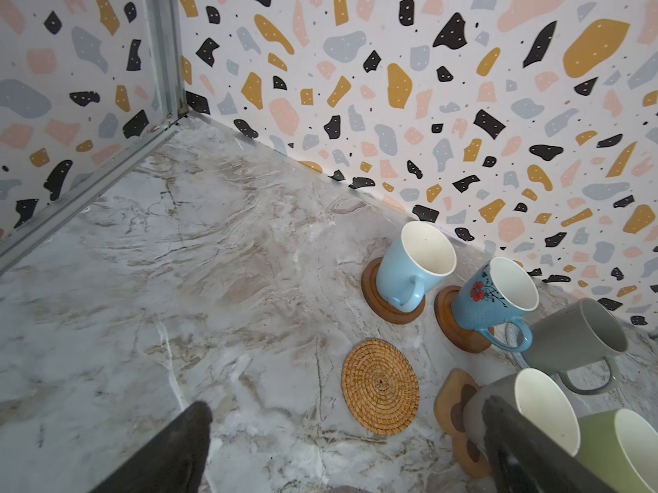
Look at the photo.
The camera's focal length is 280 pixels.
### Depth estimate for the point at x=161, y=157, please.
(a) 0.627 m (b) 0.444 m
b

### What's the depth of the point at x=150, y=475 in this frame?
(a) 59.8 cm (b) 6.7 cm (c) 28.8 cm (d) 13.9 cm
b

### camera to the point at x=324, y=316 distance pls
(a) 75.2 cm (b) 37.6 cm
b

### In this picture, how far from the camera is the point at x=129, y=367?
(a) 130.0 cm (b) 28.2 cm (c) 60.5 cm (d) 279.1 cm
b

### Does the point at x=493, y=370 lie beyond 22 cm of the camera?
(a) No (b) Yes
b

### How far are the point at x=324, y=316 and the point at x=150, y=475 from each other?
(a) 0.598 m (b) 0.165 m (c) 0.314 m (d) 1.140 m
c

